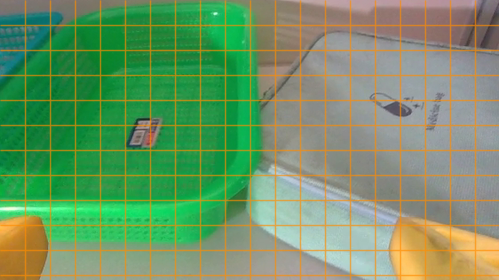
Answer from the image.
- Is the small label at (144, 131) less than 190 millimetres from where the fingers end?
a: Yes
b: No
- b
